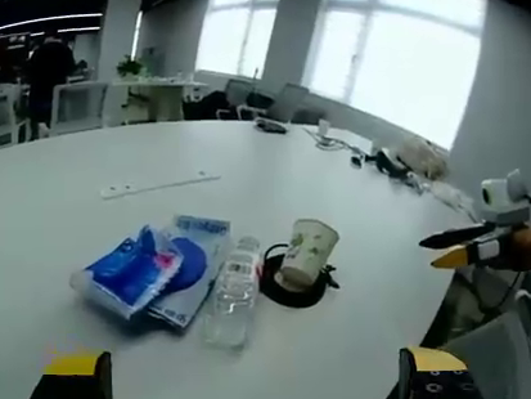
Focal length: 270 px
The paper cup at (314, 240): how long? Round it. Tell me briefly. Answer: Maybe 10 centimeters.
The paper cup at (314, 240) less wide than 3.4 centimeters? Answer: nope
depth from camera for the paper cup at (314, 240)
Round it. Tell me briefly. Answer: Its depth is about 38 centimeters.
